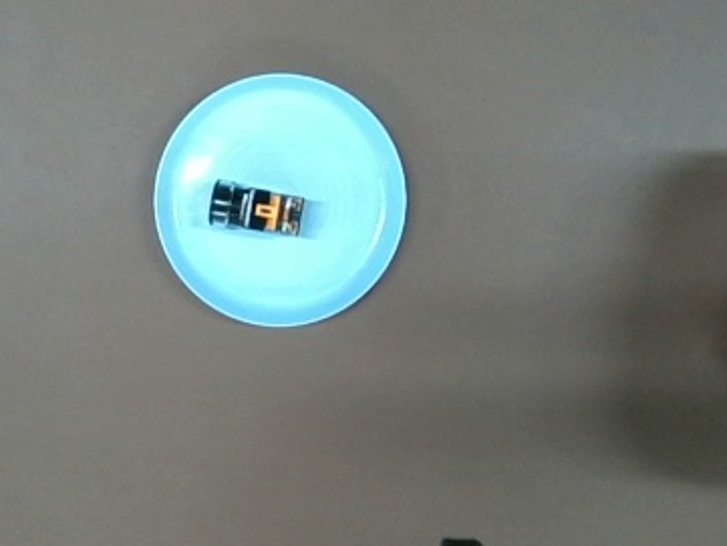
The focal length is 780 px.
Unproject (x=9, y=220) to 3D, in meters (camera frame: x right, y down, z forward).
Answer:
(-0.272, -0.041, 0.569)

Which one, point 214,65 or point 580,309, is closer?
point 214,65

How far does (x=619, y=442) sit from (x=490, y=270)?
0.169 metres

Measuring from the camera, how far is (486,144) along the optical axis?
608mm

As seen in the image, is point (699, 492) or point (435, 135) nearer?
point (435, 135)

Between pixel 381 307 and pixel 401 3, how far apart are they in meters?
0.228

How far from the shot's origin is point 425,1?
59.4 cm

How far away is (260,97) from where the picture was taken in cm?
57.6

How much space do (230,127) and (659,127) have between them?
1.058 feet

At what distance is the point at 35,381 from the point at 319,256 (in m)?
0.242

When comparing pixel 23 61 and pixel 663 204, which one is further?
pixel 663 204

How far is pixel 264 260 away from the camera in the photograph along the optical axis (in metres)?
0.590

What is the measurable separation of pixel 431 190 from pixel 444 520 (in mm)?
259

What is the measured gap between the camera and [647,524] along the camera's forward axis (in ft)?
2.114

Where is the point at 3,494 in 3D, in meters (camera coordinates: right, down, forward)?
(-0.286, 0.176, 0.583)

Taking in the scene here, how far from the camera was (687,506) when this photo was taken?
0.647 m

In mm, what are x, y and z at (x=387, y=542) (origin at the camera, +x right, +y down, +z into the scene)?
(18, 214, 622)

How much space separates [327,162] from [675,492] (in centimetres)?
37.7

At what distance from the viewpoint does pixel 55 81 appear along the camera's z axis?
566 mm

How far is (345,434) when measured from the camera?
0.611 metres

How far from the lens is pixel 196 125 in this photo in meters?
0.569
